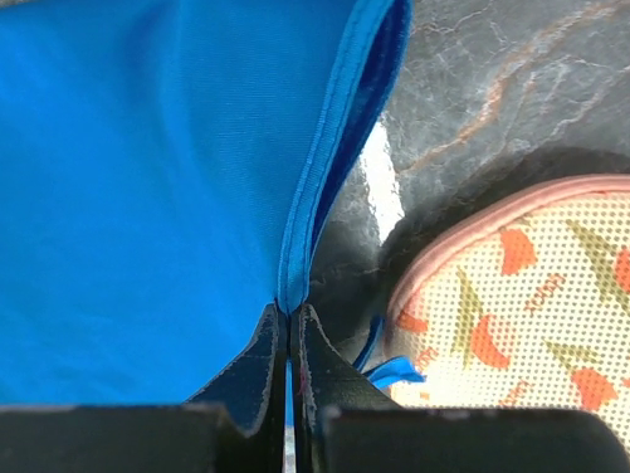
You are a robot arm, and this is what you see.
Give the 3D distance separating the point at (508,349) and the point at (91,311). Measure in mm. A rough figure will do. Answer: 211 millimetres
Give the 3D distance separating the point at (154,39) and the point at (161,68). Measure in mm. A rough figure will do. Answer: 12 millimetres
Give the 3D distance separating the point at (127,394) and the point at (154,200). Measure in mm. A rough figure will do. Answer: 117 millimetres
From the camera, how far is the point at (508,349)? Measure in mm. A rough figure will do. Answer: 233 millimetres
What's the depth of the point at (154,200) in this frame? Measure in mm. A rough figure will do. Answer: 226 millimetres
